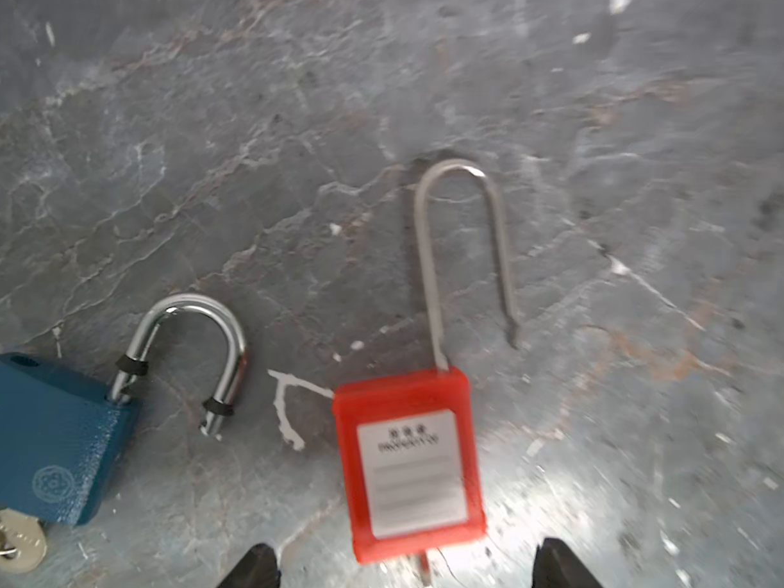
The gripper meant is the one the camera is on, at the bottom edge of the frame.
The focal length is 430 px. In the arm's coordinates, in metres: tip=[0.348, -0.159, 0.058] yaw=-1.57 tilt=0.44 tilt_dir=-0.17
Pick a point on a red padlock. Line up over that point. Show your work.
Red padlock: pixel (405, 429)
Going straight down, the gripper lands at: (395, 520)
Offset right in the picture: about 0.003 m
Offset up in the picture: about 0.024 m
Picture right, in the arm's axes = (cos(yaw), sin(yaw)) = (cos(-1.57), sin(-1.57)) = (0.001, -1.000)
Picture up, in the arm's axes = (-sin(yaw), cos(yaw)) = (1.000, 0.001)
Move = offset right * picture right + offset up * picture up = 0.003 * (0.001, -1.000) + 0.024 * (1.000, 0.001) = (0.024, -0.003) m
Goal = tip + move = (0.348, -0.159) + (0.024, -0.003) = (0.372, -0.162) m
Distance to move = sqrt(0.024^2 + (-0.003)^2) = 0.024 m
Lined up before moving (within 0.02 m)? 0.024 >= 0.02, so no
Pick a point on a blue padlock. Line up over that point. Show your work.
Blue padlock: pixel (50, 426)
Going straight down, the gripper lands at: (395, 520)
Offset right in the picture: about -0.093 m
Offset up in the picture: about 0.026 m
Picture right, in the arm's axes = (cos(yaw), sin(yaw)) = (cos(-1.57), sin(-1.57)) = (0.001, -1.000)
Picture up, in the arm's axes = (-sin(yaw), cos(yaw)) = (1.000, 0.001)
Move = offset right * picture right + offset up * picture up = -0.093 * (0.001, -1.000) + 0.026 * (1.000, 0.001) = (0.026, 0.093) m
Goal = tip + move = (0.348, -0.159) + (0.026, 0.093) = (0.374, -0.066) m
Distance to move = sqrt(0.026^2 + 0.093^2) = 0.097 m
Lined up before moving (within 0.02 m)? 0.097 >= 0.02, so no
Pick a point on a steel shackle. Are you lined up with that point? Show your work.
Steel shackle: pixel (183, 303)
Going straight down, the gripper lands at: (395, 520)
Offset right in the picture: about -0.060 m
Offset up in the picture: about 0.057 m
Picture right, in the arm's axes = (cos(yaw), sin(yaw)) = (cos(-1.57), sin(-1.57)) = (0.001, -1.000)
Picture up, in the arm's axes = (-sin(yaw), cos(yaw)) = (1.000, 0.001)
Move = offset right * picture right + offset up * picture up = -0.060 * (0.001, -1.000) + 0.057 * (1.000, 0.001) = (0.057, 0.060) m
Goal = tip + move = (0.348, -0.159) + (0.057, 0.060) = (0.405, -0.099) m
Distance to move = sqrt(0.057^2 + 0.060^2) = 0.083 m
Lined up (within 0.02 m)? 0.083 >= 0.02, so no
